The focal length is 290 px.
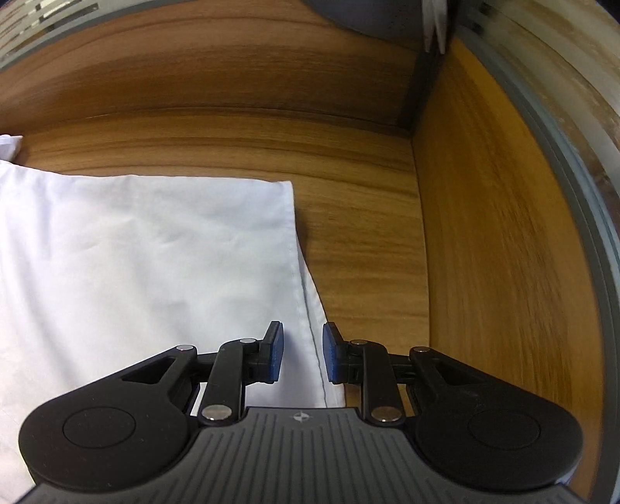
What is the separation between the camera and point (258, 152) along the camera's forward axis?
23.0 centimetres

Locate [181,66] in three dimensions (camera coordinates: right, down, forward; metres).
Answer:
(-0.126, -0.193, 0.213)

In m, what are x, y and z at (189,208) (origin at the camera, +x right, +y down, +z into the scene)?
(-0.087, -0.041, 0.193)

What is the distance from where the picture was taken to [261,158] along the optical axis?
0.228 meters

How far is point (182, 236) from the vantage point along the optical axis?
0.608ft

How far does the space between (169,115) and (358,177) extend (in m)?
0.203

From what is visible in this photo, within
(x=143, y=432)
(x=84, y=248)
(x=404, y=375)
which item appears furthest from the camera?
(x=84, y=248)

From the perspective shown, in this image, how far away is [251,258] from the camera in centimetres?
18.3

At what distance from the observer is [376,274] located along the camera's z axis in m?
0.195

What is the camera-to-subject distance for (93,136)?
230 millimetres

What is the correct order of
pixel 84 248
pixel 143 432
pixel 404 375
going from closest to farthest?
pixel 143 432 < pixel 404 375 < pixel 84 248

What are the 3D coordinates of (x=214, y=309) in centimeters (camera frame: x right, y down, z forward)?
(-5.8, 2.7, 16.7)

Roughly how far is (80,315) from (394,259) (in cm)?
22.9

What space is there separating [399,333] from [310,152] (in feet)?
0.533

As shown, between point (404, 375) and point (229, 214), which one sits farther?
point (229, 214)

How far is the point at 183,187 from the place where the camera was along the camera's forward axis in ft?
0.644

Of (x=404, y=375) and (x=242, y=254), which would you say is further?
(x=242, y=254)

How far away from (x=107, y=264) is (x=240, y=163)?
0.131 meters

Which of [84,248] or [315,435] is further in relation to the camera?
[84,248]

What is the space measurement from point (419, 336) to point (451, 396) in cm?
12.8

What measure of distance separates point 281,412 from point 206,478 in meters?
0.024

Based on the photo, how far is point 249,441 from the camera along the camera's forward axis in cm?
4.8

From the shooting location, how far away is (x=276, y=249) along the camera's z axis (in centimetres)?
18.7
